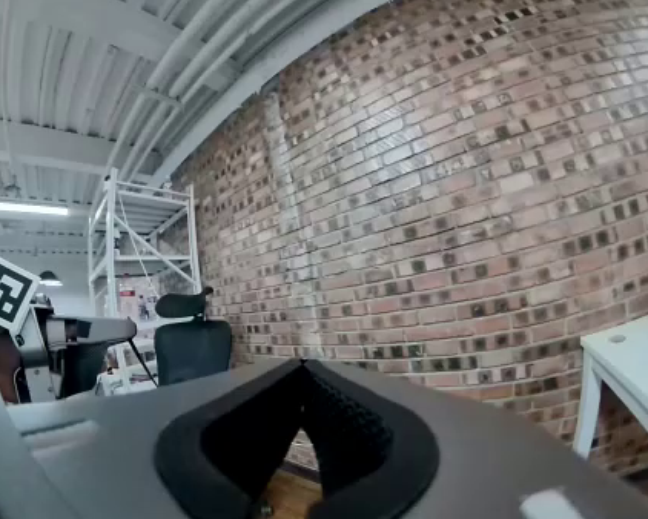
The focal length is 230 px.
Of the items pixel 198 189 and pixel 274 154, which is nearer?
pixel 274 154

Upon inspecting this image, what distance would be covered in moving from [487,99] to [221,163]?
148.9cm

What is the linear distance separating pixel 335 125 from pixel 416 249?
25.53 inches

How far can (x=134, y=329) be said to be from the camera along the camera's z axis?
0.230 metres

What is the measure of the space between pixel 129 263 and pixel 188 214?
1.799 ft

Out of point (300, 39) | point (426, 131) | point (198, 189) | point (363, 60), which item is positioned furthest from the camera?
point (198, 189)

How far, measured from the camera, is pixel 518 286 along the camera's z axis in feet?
2.070

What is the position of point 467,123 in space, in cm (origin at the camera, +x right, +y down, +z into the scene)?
(51.4, -47.0, 68.3)

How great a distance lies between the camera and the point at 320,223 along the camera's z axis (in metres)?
1.010

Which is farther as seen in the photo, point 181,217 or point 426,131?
point 181,217

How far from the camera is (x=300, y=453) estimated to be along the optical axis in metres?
1.122

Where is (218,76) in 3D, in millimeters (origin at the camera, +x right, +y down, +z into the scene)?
(-737, -1322, 1294)

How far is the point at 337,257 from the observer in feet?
3.176

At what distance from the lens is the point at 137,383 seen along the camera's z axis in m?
1.252

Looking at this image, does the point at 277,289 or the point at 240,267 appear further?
the point at 240,267

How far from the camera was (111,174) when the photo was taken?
41.05 inches

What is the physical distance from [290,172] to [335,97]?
0.419 metres

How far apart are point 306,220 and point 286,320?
19.51 inches

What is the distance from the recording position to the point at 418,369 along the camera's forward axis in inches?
31.47

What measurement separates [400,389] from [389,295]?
2.656ft

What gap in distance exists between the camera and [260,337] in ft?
3.999

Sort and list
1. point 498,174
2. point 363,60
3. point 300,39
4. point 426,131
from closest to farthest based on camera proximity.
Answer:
point 498,174 → point 426,131 → point 363,60 → point 300,39

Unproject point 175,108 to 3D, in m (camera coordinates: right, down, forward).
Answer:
(-1.064, -1.103, 1.305)
